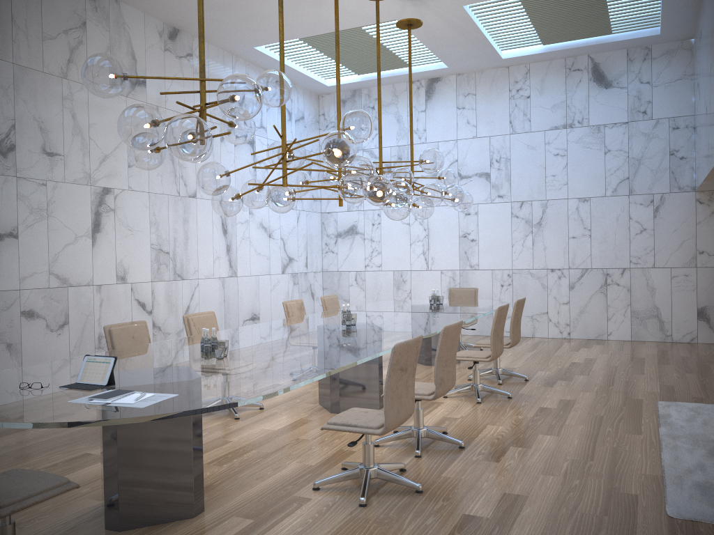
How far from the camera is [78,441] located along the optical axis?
5.31m

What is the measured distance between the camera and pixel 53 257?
23.7 feet

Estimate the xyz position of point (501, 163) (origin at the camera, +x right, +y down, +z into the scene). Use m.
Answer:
(2.69, -1.94, 11.50)

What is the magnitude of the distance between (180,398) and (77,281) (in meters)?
5.11

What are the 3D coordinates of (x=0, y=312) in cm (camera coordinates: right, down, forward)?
(-383, 48, 664)

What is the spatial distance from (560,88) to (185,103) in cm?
648

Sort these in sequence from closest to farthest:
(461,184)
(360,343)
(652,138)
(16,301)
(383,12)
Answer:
1. (360,343)
2. (16,301)
3. (383,12)
4. (652,138)
5. (461,184)

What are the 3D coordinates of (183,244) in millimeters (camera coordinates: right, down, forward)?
(-2603, -339, 9252)

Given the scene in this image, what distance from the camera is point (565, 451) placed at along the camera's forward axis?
4768 millimetres

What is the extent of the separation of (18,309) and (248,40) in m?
5.39

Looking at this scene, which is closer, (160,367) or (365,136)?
(160,367)

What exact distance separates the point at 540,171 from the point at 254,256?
5.38 metres

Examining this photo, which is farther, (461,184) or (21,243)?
(461,184)

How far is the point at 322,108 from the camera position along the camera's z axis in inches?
515

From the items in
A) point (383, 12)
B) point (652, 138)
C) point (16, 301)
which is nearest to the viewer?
point (16, 301)

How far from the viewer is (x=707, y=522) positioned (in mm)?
3454

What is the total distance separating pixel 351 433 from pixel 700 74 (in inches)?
294

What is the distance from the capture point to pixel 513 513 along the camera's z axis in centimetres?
364

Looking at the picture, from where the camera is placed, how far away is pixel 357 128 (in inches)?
200

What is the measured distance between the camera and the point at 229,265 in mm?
10269

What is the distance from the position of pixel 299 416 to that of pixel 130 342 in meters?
1.73

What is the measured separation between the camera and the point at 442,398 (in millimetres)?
6603
